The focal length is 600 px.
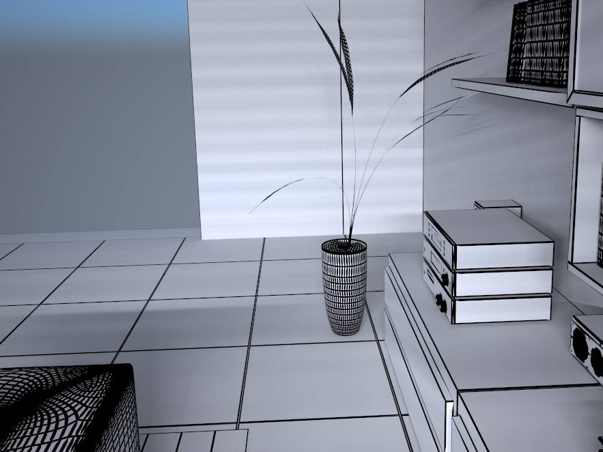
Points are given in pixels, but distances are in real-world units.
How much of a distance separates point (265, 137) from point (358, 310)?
6.15ft

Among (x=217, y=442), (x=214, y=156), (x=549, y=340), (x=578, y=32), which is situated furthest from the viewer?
(x=214, y=156)

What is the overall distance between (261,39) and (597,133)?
10.3 ft

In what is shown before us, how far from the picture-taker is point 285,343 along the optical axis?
2.91m

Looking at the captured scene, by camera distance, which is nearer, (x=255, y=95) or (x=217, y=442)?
(x=217, y=442)

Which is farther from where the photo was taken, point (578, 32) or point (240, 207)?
point (240, 207)

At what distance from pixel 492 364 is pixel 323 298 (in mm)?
1712

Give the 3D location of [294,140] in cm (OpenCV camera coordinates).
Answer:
(-5, -63, 436)

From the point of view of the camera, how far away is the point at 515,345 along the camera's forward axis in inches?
72.7

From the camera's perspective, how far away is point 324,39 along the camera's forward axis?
417cm

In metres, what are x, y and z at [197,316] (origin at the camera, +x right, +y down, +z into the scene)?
(-0.55, 0.47, 3.23)

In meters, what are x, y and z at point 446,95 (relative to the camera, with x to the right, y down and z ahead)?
(0.90, -0.81, 3.65)

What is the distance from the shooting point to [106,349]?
9.55ft

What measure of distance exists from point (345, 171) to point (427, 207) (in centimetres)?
65

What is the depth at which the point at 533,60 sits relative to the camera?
70.1 inches

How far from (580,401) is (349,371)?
1206 millimetres

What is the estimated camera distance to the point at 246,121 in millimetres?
4319

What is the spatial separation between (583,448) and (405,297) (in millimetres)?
994

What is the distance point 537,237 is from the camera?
1950mm

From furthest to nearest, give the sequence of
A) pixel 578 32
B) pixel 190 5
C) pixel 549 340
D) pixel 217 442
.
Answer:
pixel 190 5 > pixel 217 442 > pixel 549 340 > pixel 578 32

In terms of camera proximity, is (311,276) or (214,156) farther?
(214,156)

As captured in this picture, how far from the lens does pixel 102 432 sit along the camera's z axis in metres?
1.37

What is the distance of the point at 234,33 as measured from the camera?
4.15 metres
